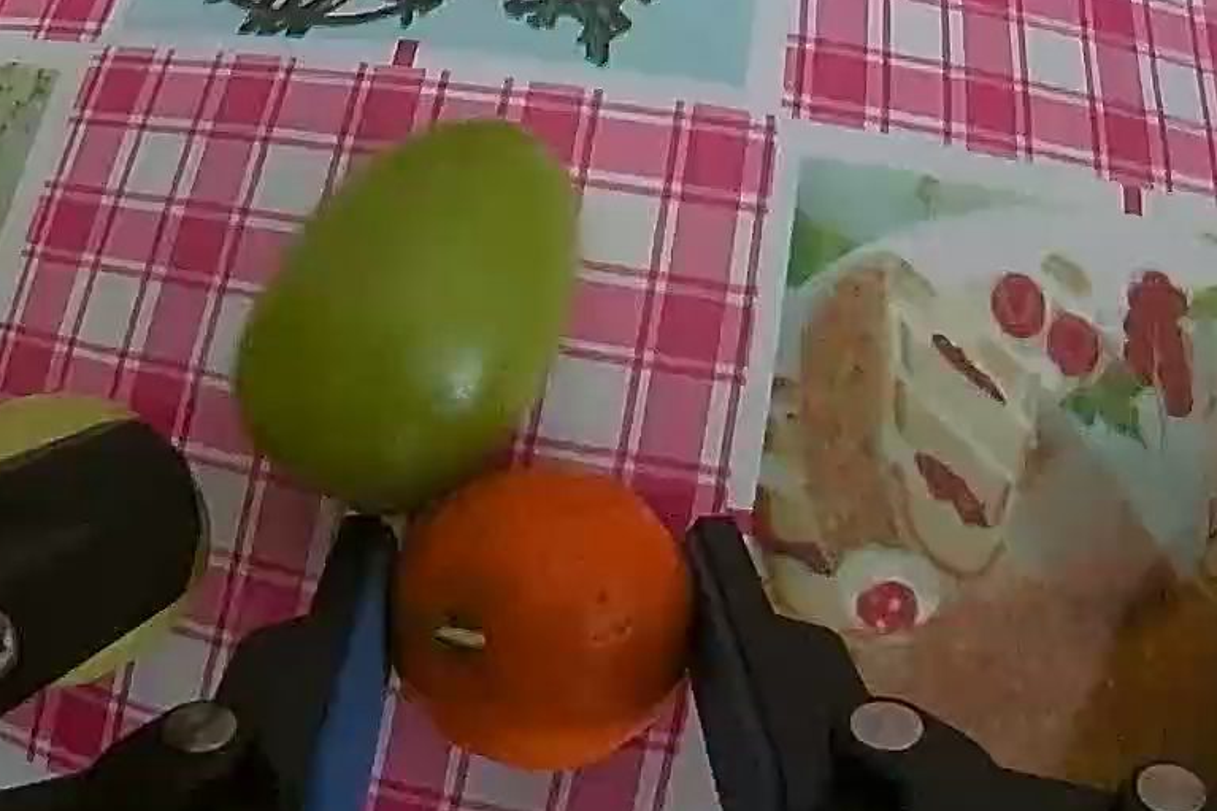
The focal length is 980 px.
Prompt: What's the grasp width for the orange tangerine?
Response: 3.3 cm

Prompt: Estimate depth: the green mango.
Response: 10.7 cm

